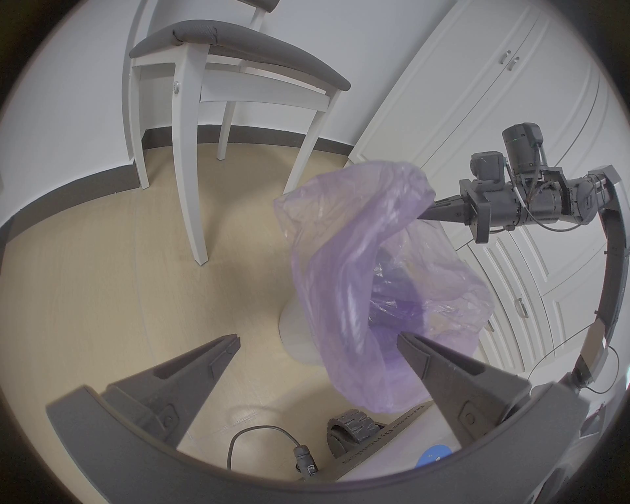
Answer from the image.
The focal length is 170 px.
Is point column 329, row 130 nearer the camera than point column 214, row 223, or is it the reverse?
point column 214, row 223
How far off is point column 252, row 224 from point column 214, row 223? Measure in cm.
11.2 cm
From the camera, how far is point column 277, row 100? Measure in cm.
20.7 cm
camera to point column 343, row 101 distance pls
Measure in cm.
77.8 cm
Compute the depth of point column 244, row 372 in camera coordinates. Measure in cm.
29.2 cm
